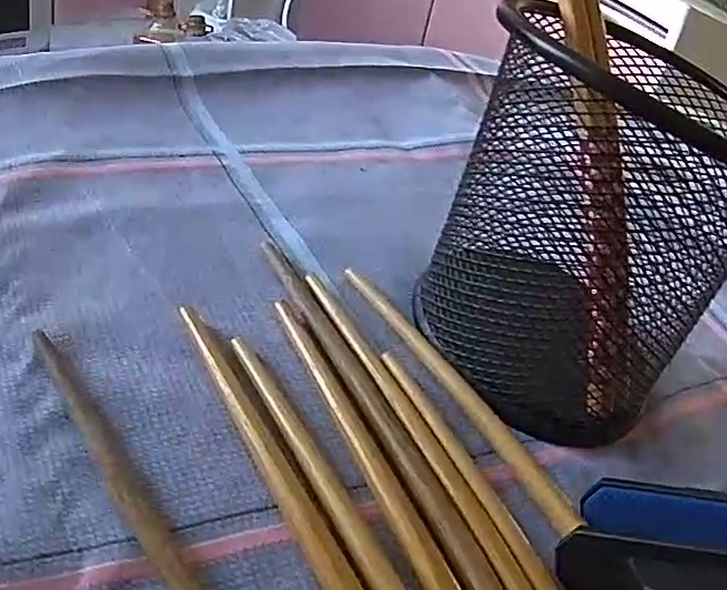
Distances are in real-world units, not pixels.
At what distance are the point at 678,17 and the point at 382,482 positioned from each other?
72.8cm

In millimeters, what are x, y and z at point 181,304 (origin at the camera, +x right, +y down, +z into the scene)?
(-50, 2, 186)

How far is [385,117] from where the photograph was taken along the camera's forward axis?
12.43 inches

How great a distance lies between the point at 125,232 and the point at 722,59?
31.32 inches

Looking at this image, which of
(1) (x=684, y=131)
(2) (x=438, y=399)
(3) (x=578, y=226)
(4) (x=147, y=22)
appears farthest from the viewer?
(4) (x=147, y=22)

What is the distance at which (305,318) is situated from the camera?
0.638 ft

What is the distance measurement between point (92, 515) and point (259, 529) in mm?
36

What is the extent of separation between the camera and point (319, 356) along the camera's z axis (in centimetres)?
18.1

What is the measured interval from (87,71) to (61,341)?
16.1cm

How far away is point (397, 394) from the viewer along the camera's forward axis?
178 mm

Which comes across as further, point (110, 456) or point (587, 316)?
point (587, 316)

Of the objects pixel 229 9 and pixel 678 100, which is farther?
pixel 229 9

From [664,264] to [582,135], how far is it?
1.42 inches

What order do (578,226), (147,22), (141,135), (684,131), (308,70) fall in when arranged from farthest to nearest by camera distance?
(147,22) > (308,70) > (141,135) > (578,226) > (684,131)

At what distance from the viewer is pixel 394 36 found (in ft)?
3.782

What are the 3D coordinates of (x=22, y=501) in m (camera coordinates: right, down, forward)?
(-0.071, 0.042, 0.126)

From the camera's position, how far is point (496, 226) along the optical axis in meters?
0.175

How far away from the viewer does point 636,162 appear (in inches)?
5.55

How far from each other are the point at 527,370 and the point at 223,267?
93 mm

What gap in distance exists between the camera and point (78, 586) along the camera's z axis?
0.379 ft

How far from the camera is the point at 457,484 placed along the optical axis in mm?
160

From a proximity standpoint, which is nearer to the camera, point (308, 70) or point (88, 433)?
point (88, 433)

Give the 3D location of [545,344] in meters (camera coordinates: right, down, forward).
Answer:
(0.047, 0.011, 0.174)
